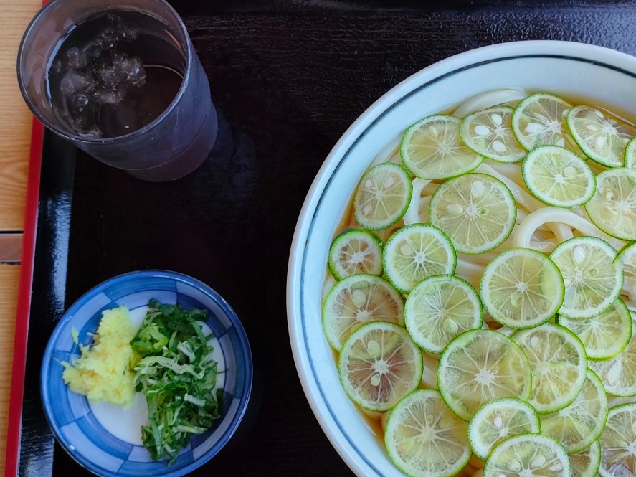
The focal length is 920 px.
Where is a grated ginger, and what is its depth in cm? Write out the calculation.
Position in the image: (106, 361)
Opposite edges: (94, 402), (122, 305)
Apparent size = √((122 − 94)² + (402 − 305)²) = 101 px
Physical size ≈ 4.5 cm
Distance = focal length × physical size / apparent size = 920 × 4.5 / 101 = 41.0 cm
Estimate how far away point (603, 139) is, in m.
0.395
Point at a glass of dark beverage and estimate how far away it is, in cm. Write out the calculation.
Position in the image: (119, 79)
Opposite edges: (46, 6), (201, 162)
Apparent size = √((201 − 46)² + (162 − 6)²) = 220 px
Physical size ≈ 10.0 cm
Distance = focal length × physical size / apparent size = 920 × 10.0 / 220 = 41.8 cm
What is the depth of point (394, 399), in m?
0.380
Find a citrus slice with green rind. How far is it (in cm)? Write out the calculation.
Position in the image: (482, 371)
Opposite edges: (437, 384), (526, 357)
Apparent size = √((526 − 437)² + (384 − 357)²) = 93 px
Physical size ≈ 3.8 cm
Distance = focal length × physical size / apparent size = 920 × 3.8 / 93 = 37.6 cm
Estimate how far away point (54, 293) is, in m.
0.434
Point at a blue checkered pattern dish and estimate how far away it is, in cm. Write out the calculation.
Position in the image: (84, 417)
Opposite edges: (77, 459), (210, 289)
Apparent size = √((210 − 77)² + (459 − 289)²) = 216 px
Physical size ≈ 9.9 cm
Distance = focal length × physical size / apparent size = 920 × 9.9 / 216 = 42.2 cm
